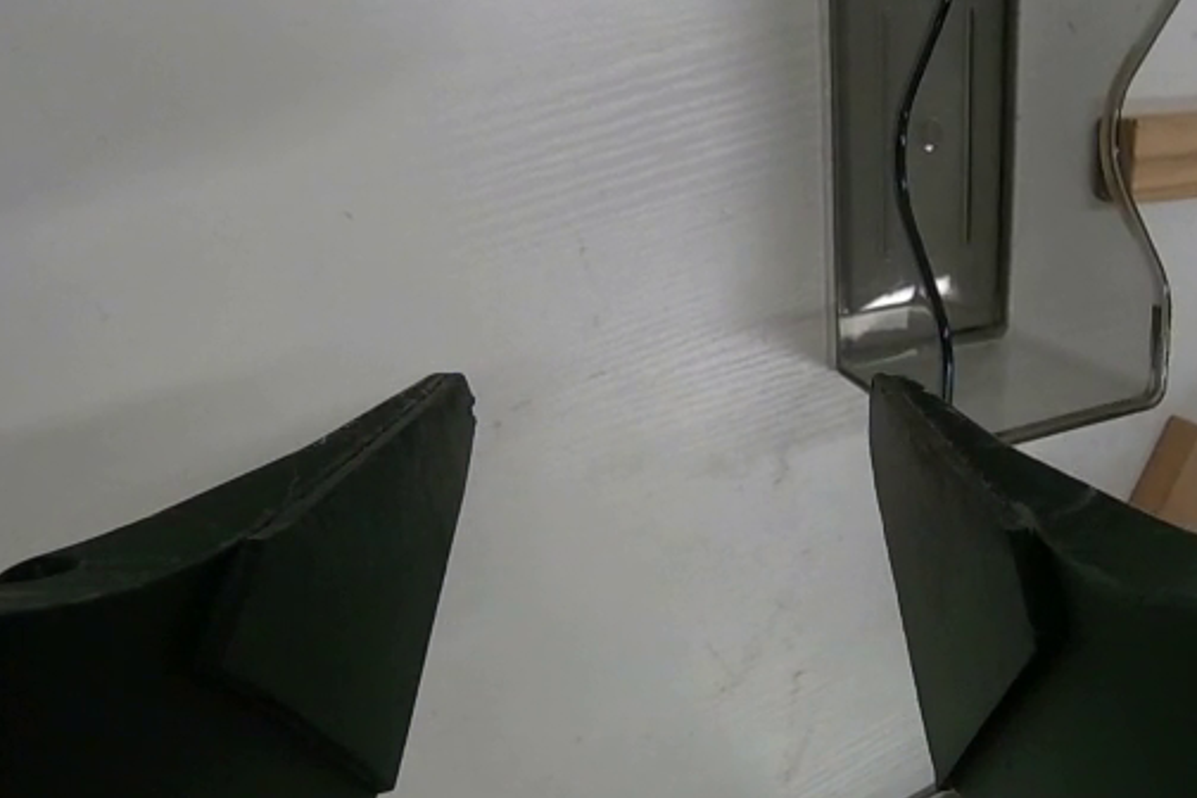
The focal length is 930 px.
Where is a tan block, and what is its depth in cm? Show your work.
Position in the image: (1193, 155)
Opposite edges: (1187, 113), (1192, 198)
Size in the image = sqrt((1192 - 1187)^2 + (198 - 113)^2) = 85 px
Physical size ≈ 3.0 cm
Distance = focal length * physical size / size in the image = 930 * 3.0 / 85 = 32.8 cm
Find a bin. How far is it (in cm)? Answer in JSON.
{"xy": [1003, 115], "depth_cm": 30.6}
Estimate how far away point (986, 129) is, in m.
0.30
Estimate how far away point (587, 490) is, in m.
0.28
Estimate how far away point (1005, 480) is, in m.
0.10
